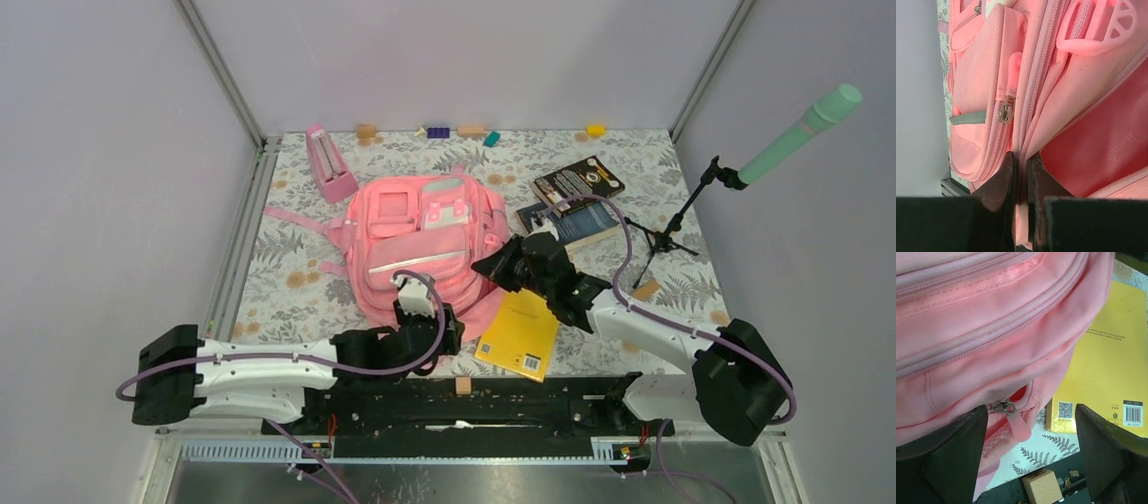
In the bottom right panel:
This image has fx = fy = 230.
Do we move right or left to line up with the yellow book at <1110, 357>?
right
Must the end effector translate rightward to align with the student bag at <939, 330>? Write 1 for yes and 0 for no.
0
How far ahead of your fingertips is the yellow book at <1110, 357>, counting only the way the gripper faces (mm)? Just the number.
131
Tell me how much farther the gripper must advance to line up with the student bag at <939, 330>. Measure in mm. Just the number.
8
